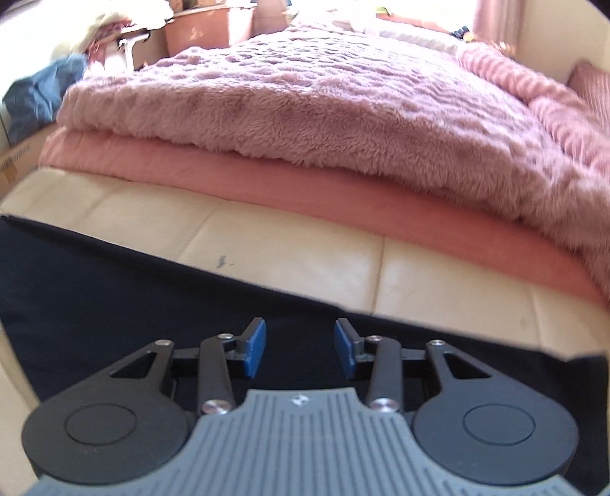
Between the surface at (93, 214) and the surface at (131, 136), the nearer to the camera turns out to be the surface at (93, 214).
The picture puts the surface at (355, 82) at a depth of 38.6 cm.
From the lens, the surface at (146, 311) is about 21.8 cm away.
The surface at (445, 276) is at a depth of 27.0 cm.
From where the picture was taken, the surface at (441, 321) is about 22.9 cm away.
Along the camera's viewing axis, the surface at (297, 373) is 19.3 cm out.
